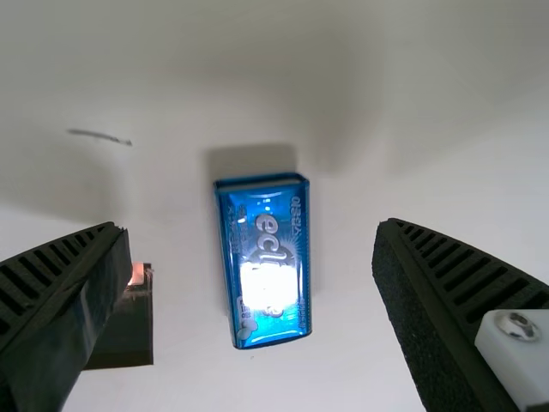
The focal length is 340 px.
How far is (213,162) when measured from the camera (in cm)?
14.1

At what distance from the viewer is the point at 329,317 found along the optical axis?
0.18 m

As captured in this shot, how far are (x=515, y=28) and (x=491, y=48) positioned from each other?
13mm

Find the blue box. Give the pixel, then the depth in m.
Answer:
(265,263), 0.148 m

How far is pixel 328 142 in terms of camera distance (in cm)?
14.9

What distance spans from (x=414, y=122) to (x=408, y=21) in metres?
0.04

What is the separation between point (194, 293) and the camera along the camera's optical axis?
160 mm

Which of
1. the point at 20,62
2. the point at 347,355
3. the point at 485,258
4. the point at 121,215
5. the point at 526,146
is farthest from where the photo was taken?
the point at 347,355

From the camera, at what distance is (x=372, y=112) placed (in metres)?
0.15

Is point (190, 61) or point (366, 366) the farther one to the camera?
point (366, 366)

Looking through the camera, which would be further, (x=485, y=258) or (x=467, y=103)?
(x=467, y=103)

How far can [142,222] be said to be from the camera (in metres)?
0.14

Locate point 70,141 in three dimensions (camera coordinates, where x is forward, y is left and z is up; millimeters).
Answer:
(126, 77, 23)

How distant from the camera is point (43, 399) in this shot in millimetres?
71

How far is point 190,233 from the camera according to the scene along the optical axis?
149 mm

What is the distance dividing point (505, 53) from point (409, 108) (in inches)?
2.09

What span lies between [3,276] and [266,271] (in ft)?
0.31

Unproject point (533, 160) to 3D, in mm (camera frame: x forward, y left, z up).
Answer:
(180, -141, 22)
